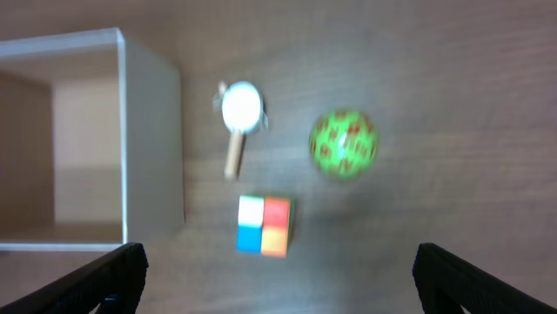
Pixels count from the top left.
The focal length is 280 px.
Given the green numbered ball and the round white wooden-handled drum, the object more distant from the gripper's fingertips is the round white wooden-handled drum.
Comparing the colour cube at [265, 215] with the wooden handle, the object farther away from the gripper's fingertips is the wooden handle.
